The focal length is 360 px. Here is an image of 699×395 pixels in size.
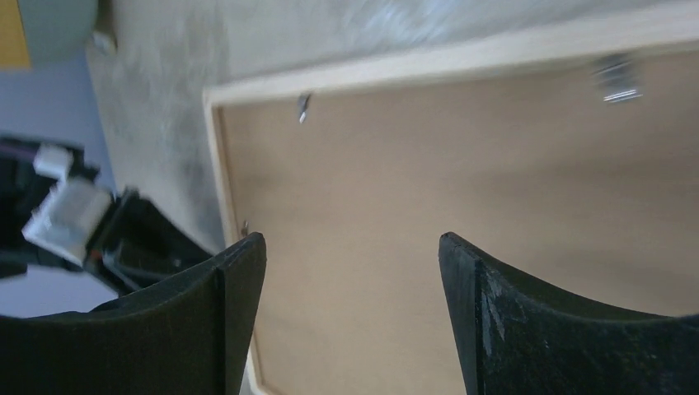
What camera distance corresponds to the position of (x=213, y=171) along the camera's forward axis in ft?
1.267

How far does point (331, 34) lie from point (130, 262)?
24.3 cm

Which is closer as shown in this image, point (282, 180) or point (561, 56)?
point (561, 56)

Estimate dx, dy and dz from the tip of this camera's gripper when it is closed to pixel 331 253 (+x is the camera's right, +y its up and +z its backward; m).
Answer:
(-0.019, -0.026, -0.147)

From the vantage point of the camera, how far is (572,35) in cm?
15.9

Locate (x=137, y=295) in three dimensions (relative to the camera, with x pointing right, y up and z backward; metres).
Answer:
(-0.052, -0.022, -0.085)

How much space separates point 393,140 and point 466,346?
147 millimetres

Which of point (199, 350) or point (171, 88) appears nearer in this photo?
point (199, 350)

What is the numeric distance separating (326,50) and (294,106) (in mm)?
53

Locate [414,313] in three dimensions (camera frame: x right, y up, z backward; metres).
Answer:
(0.041, -0.079, -0.255)

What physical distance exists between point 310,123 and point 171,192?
283 mm

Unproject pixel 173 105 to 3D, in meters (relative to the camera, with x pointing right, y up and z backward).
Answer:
(-0.211, 0.113, -0.410)

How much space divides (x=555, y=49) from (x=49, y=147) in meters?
0.400

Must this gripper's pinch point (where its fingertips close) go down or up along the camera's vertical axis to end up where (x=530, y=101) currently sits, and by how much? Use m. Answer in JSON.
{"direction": "up", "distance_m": 0.066}

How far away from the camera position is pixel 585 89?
0.161 metres

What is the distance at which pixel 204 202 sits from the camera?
41.5 cm

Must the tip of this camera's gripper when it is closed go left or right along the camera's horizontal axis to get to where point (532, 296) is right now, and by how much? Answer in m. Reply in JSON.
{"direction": "right", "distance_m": 0.042}

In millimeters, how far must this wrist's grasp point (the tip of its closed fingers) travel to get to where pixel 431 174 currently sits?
92

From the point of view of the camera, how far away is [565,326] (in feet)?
0.200

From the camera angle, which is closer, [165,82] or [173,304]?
[173,304]

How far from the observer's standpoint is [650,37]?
14.3 centimetres

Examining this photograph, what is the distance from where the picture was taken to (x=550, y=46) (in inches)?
6.51

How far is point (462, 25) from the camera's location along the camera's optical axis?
0.188m

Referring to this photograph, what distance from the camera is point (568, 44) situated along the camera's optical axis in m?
0.161

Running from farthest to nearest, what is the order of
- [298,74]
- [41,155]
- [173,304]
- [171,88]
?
[171,88]
[41,155]
[298,74]
[173,304]

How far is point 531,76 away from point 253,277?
158mm

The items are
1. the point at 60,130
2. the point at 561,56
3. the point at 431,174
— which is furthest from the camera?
the point at 60,130
